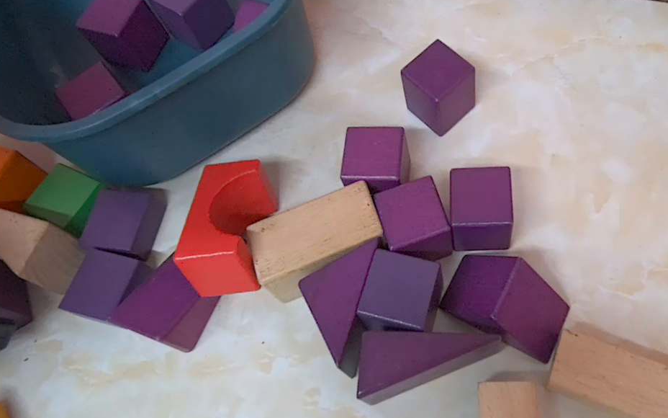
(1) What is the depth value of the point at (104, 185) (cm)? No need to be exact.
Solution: ~30 cm.
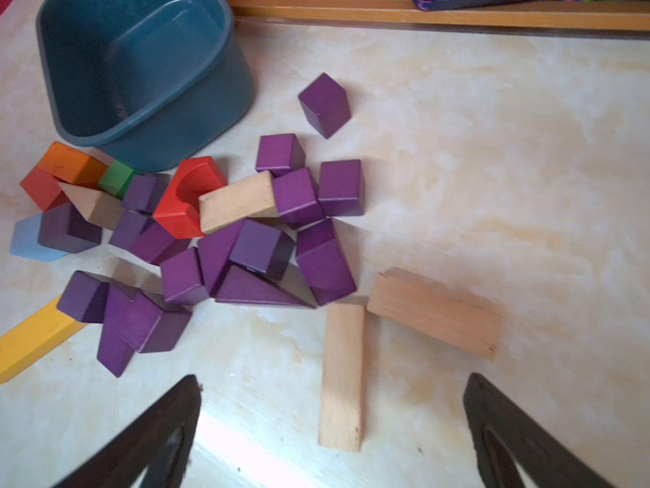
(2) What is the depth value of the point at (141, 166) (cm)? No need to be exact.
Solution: ~25 cm.
